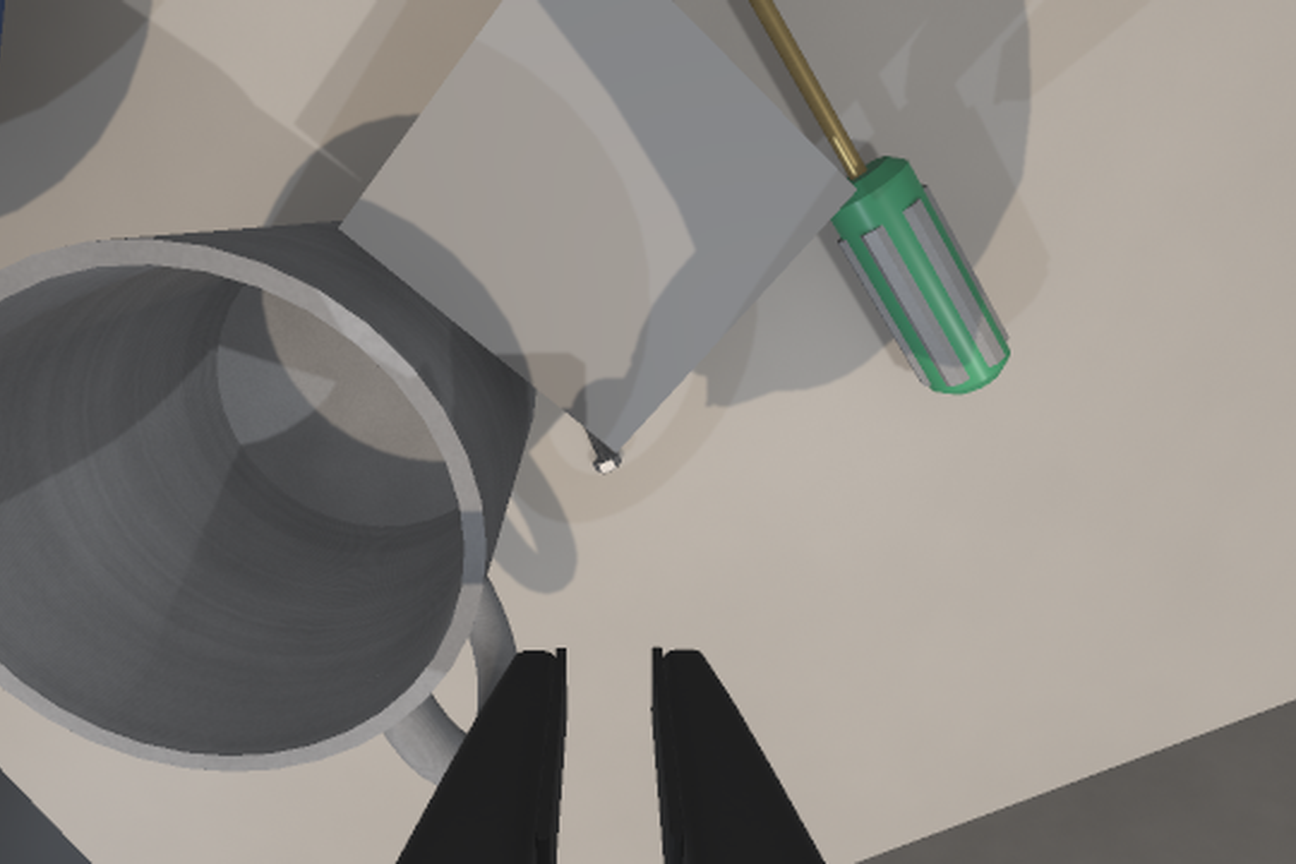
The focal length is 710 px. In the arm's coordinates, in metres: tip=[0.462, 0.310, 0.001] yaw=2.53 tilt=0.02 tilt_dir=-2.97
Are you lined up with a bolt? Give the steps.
Bolt: at (603, 454)
Spot straight below the gripper: (604, 470)
Gap right in the picture ≈ 0.000 m
Gap up in the picture ≈ 0.004 m
Picture right, in the arm's axes = (cos(yaw), sin(yaw)) = (cos(2.53), sin(2.53)) = (-0.819, 0.574)
Picture up, in the arm's axes = (-sin(yaw), cos(yaw)) = (-0.574, -0.819)
Move = gap right × picture right + gap up × picture up = 0.000 × (-0.819, 0.574) + 0.004 × (-0.574, -0.819) = (-0.002, -0.003) m
Goal = tip + move = (0.462, 0.310) + (-0.002, -0.003) = (0.460, 0.307) m
Length of the move = √((-0.002)² + (-0.003)²) = 0.004 m
Lined up (within 0.02 m)? 0.004 < 0.02, so yes
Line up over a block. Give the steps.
Block: at (596, 200)
Spot straight below the gripper: (604, 470)
Gap right in the picture ≈ -0.002 m
Gap up in the picture ≈ 0.065 m
Picture right, in the arm's axes = (cos(yaw), sin(yaw)) = (cos(2.53), sin(2.53)) = (-0.819, 0.574)
Picture up, in the arm's axes = (-sin(yaw), cos(yaw)) = (-0.574, -0.819)
Move = gap right × picture right + gap up × picture up = -0.002 × (-0.819, 0.574) + 0.065 × (-0.574, -0.819) = (-0.036, -0.054) m
Goal = tip + move = (0.462, 0.310) + (-0.036, -0.054) = (0.426, 0.256) m
Length of the move = √((-0.036)² + (-0.054)²) = 0.065 m
Lined up already (within 0.02 m)? 0.065 ≥ 0.02, so no
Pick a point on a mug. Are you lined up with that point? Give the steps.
Mug: at (212, 495)
Spot straight below the gripper: (604, 470)
Gap right in the picture ≈ -0.087 m
Gap up in the picture ≈ 0.001 m
Picture right, in the arm's axes = (cos(yaw), sin(yaw)) = (cos(2.53), sin(2.53)) = (-0.819, 0.574)
Picture up, in the arm's axes = (-sin(yaw), cos(yaw)) = (-0.574, -0.819)
Move = gap right × picture right + gap up × picture up = -0.087 × (-0.819, 0.574) + 0.001 × (-0.574, -0.819) = (0.071, -0.051) m
Goal = tip + move = (0.462, 0.310) + (0.071, -0.051) = (0.533, 0.259) m
Length of the move = √(0.071² + (-0.051)²) = 0.087 m
Lined up (within 0.02 m)? 0.087 ≥ 0.02, so no
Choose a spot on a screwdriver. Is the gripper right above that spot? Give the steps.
Screwdriver: at (903, 250)
Spot straight below the gripper: (604, 470)
Gap right in the picture ≈ 0.063 m
Gap up in the picture ≈ 0.054 m
Picture right, in the arm's axes = (cos(yaw), sin(yaw)) = (cos(2.53), sin(2.53)) = (-0.819, 0.574)
Picture up, in the arm's axes = (-sin(yaw), cos(yaw)) = (-0.574, -0.819)
Move = gap right × picture right + gap up × picture up = 0.063 × (-0.819, 0.574) + 0.054 × (-0.574, -0.819) = (-0.083, -0.008) m
Goal = tip + move = (0.462, 0.310) + (-0.083, -0.008) = (0.379, 0.302) m
Length of the move = √((-0.083)² + (-0.008)²) = 0.083 m
Lined up (within 0.02 m)? 0.083 ≥ 0.02, so no
